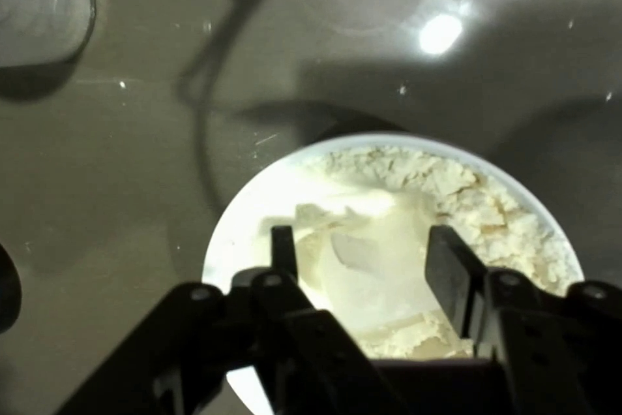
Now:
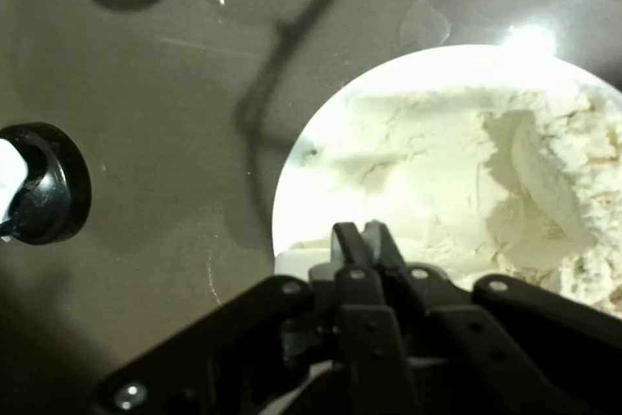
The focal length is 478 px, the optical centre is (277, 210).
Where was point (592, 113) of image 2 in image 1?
[477, 188]
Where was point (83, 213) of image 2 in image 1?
[14, 306]
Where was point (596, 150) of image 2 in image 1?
[486, 221]
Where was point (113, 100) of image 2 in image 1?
[27, 190]
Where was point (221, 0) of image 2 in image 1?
[121, 84]
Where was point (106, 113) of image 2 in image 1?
[22, 204]
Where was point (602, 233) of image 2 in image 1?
hidden
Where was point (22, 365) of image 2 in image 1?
out of view
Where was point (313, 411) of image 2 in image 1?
on the gripper
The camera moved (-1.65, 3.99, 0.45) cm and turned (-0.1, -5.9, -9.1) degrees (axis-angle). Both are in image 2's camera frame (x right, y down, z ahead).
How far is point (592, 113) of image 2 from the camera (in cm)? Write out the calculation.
Match in image 1: (477, 188)
Lens distortion: small
Corrected for the turn = (477, 188) rotated by (0.1, 5.9, 9.1) degrees = (539, 224)
Disparity in y = 224 - 113 = 111 px
Pixels from centre = 224 - 210 = 14 px
Depth = (focal length * move down - pixels from centre * move ahead) / disparity = (478 * 3.99 - 14 * 0.45) / 111 = (1907.22 - 6.3) / 111 = 1900.92 / 111 = 17.1 cm
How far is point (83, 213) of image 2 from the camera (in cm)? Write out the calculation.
Match in image 1: (14, 306)
Lens distortion: small
Corrected for the turn = (14, 306) rotated by (0.1, 5.9, 9.1) degrees = (64, 263)
Disparity in y = 263 - 213 = 50 px
Pixels from centre = 263 - 210 = 53 px
Depth = (focal length * move down - pixels from centre * move ahead) / disparity = (478 * 3.99 - 53 * 0.45) / 50 = (1907.22 - 23.85) / 50 = 1883.37 / 50 = 37.7 cm
